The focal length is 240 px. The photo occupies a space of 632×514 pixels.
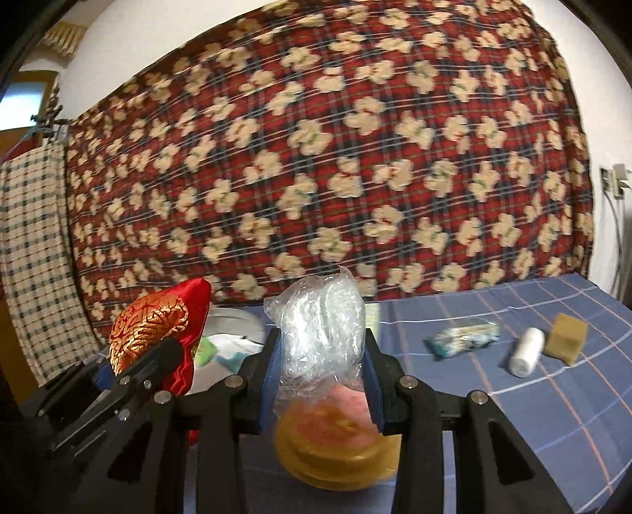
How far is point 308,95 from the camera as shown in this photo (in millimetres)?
370

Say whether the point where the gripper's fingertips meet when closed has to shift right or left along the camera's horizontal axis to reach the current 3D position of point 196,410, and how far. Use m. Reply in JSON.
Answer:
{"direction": "left", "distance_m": 0.043}

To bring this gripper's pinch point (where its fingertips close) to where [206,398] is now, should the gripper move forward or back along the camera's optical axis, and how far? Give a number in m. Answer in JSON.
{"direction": "back", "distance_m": 0.062}

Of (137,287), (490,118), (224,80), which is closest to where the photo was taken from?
(490,118)

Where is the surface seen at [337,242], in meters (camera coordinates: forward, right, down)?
(0.457, 0.035, -0.058)

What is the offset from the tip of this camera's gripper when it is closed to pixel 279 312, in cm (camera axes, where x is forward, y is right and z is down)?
(0.1, -2.3, -1.5)

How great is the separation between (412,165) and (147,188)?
23.85 inches

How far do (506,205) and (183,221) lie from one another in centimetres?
70.8

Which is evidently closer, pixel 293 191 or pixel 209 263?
pixel 293 191

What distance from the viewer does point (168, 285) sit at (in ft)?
1.908

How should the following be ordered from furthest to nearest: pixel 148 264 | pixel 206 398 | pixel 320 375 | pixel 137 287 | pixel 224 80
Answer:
pixel 137 287 > pixel 148 264 > pixel 224 80 > pixel 320 375 > pixel 206 398

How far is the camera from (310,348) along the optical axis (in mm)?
114

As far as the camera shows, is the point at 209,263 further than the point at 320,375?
Yes

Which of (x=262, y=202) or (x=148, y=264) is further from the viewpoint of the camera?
(x=148, y=264)

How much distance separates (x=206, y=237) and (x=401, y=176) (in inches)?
16.46

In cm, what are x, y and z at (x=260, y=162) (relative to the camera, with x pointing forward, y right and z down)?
(41.8, -11.1, -20.9)

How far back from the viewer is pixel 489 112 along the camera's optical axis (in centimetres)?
32.8

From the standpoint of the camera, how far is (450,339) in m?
0.269

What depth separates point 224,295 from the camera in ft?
1.772

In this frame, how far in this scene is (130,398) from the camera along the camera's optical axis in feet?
0.245

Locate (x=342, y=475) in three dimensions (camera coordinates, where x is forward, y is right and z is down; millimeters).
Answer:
(120, 16, 136)

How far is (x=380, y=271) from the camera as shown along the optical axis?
474mm

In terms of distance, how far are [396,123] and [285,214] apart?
0.275 m

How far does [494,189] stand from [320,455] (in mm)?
529

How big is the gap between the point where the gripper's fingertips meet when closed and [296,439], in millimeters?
90

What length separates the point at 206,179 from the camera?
44.4cm

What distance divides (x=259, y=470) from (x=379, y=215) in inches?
16.76
